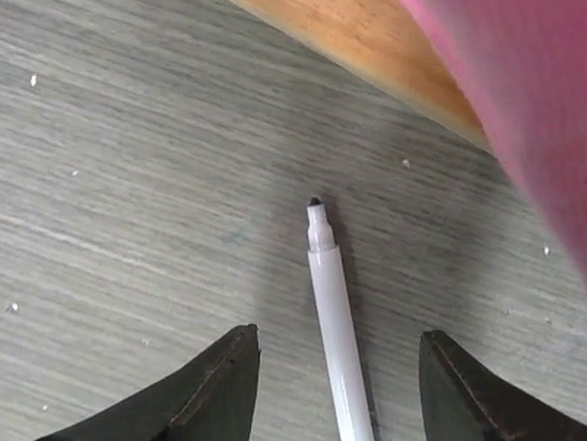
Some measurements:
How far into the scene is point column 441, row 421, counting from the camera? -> Estimated at 10.5 cm.
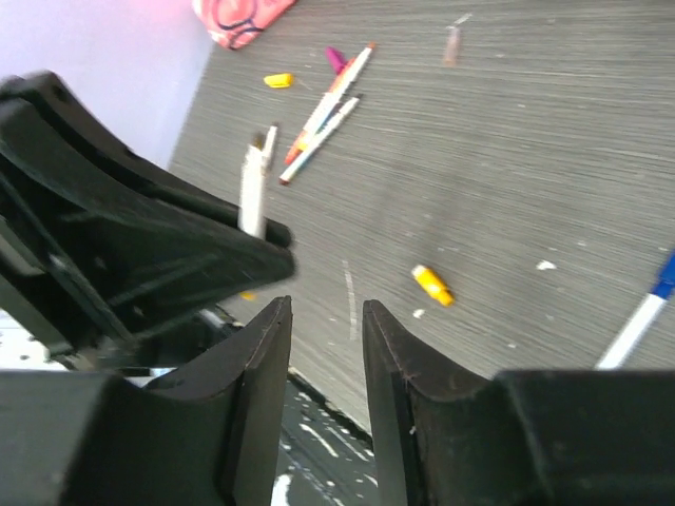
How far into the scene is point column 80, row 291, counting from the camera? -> Estimated at 15.7 cm.
